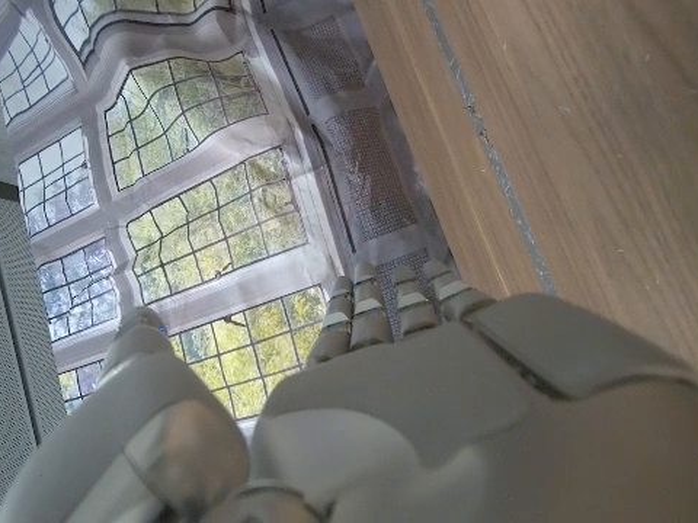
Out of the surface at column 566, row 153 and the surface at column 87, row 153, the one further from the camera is the surface at column 87, row 153.
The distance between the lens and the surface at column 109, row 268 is 605 mm.
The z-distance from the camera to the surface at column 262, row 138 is 539 mm.
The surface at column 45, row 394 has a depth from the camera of 1195 mm.
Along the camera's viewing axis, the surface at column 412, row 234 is 554 mm out.
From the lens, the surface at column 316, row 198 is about 535 mm away.
